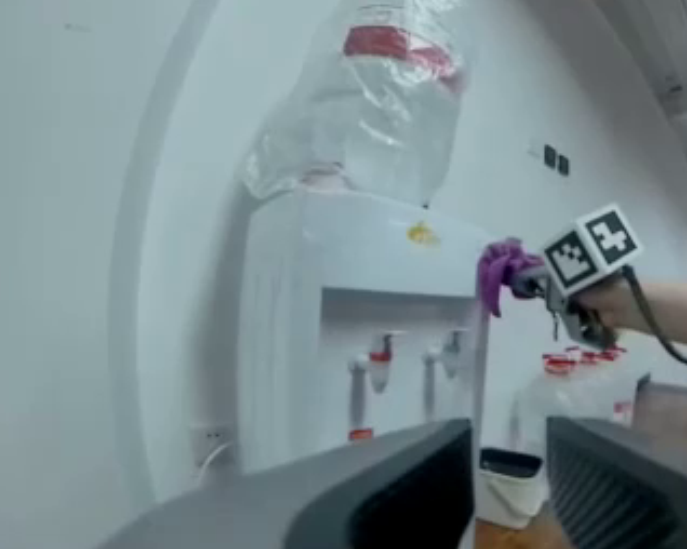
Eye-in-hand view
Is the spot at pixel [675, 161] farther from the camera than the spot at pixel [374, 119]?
Yes.

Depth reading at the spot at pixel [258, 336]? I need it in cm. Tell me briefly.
It's about 44.7 centimetres away.

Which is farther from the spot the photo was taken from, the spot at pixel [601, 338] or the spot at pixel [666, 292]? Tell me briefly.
The spot at pixel [601, 338] is the farther one.

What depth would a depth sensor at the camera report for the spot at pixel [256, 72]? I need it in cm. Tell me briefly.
That's 69.7 centimetres.

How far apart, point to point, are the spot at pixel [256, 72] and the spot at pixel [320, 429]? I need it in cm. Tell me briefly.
Just about 71.1 centimetres.

